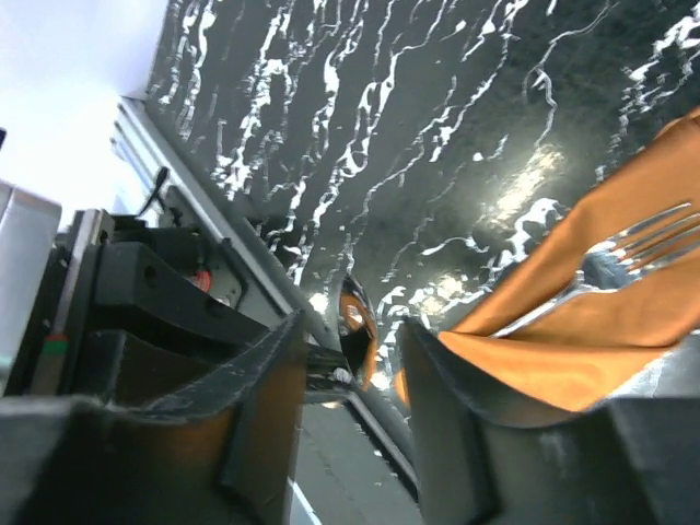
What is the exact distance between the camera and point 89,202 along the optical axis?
0.742 meters

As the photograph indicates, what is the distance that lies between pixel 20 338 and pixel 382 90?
29.3 cm

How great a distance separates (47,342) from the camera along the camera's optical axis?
122 mm

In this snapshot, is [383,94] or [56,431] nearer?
[56,431]

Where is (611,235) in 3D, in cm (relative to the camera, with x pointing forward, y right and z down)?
(22.6, 13.7, -1.7)

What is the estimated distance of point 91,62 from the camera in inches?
23.37

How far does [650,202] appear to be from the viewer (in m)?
0.206

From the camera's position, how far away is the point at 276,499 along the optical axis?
0.311 feet

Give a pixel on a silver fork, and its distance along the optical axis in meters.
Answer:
[645, 243], 0.215 meters

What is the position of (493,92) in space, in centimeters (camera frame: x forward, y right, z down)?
(27.8, 9.1, -11.4)

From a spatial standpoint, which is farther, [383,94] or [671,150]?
[383,94]

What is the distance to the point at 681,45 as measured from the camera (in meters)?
0.214

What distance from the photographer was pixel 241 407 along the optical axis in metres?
0.072

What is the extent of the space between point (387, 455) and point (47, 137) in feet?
2.149

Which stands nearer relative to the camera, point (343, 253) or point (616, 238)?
point (616, 238)

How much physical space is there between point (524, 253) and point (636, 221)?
2.74 inches

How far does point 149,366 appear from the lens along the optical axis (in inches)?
5.12

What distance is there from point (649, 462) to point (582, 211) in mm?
230
